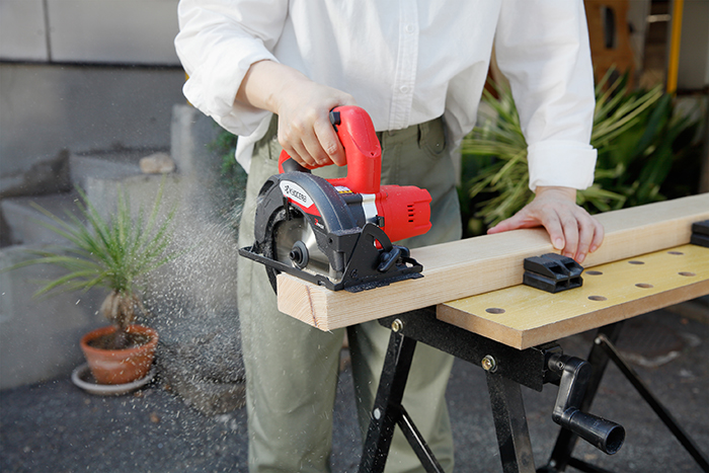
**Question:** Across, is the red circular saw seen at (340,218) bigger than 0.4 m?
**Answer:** no

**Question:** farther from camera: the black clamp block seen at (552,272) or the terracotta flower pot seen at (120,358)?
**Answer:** terracotta flower pot

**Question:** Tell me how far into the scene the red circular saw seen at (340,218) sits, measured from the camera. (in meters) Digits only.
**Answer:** 1.12

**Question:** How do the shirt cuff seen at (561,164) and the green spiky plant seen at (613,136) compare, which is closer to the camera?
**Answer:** shirt cuff

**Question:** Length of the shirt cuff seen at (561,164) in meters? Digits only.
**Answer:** 0.11

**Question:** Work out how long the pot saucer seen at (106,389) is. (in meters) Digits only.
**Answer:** 0.16

